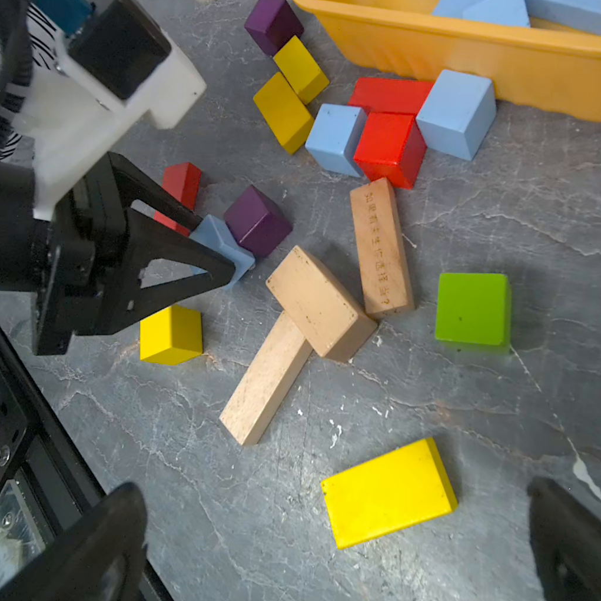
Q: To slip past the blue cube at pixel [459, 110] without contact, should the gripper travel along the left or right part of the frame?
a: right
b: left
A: b
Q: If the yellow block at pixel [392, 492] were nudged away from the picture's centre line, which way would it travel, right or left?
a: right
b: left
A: a
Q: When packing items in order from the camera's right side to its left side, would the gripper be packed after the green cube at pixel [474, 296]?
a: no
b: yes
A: b
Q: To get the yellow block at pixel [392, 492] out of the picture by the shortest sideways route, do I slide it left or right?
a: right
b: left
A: a
